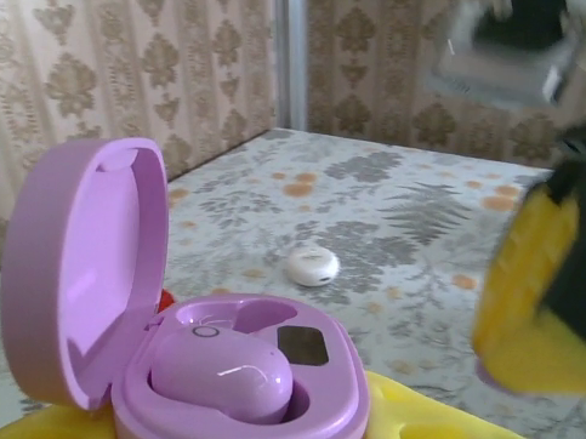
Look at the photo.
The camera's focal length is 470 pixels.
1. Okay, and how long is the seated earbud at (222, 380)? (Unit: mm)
21 millimeters
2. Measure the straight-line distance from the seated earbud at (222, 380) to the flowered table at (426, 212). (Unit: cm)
53.0 centimeters
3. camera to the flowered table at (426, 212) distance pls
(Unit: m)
0.543 meters
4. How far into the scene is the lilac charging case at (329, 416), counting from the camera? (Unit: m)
0.062 meters
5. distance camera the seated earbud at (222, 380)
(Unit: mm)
64 millimeters
